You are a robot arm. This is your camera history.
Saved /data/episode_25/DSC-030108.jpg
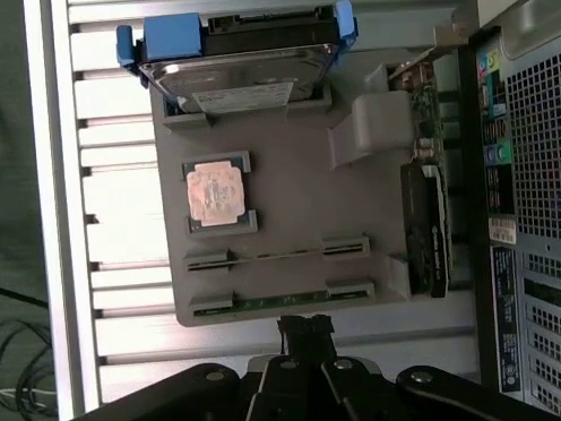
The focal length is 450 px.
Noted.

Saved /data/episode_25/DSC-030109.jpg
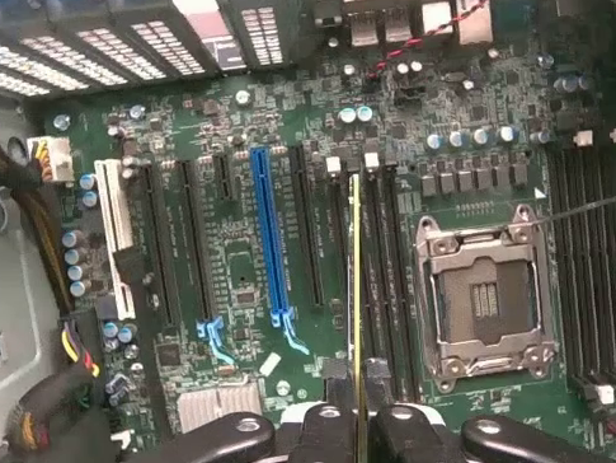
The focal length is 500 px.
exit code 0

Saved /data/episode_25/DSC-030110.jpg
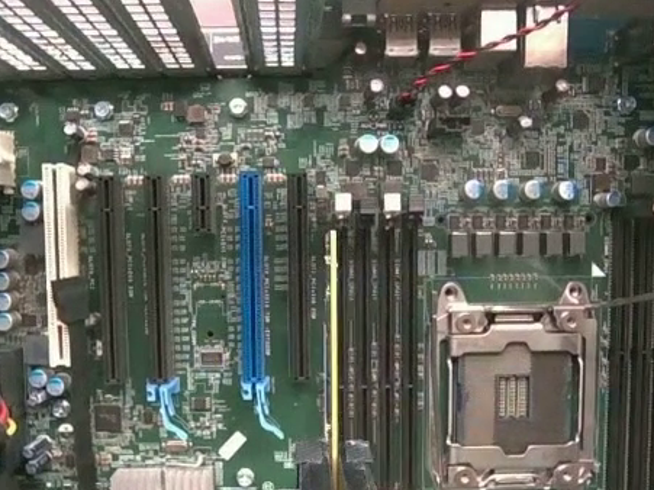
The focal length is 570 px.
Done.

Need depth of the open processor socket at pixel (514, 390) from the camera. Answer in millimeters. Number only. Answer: 260
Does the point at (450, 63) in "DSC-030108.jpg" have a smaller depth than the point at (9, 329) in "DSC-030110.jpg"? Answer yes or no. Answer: No.
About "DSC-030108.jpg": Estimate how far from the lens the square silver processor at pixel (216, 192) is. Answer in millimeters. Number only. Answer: 347
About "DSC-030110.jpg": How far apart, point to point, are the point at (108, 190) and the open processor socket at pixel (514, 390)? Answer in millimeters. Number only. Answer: 201
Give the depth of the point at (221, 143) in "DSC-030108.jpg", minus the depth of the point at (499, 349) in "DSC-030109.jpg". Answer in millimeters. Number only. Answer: 73
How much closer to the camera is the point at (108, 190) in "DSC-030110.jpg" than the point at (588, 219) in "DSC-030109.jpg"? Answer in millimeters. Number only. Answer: 40
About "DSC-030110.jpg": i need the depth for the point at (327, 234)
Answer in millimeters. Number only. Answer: 256
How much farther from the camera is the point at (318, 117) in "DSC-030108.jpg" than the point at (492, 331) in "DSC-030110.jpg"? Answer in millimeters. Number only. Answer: 104
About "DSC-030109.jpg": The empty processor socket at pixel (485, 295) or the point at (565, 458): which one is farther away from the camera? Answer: empty processor socket at pixel (485, 295)
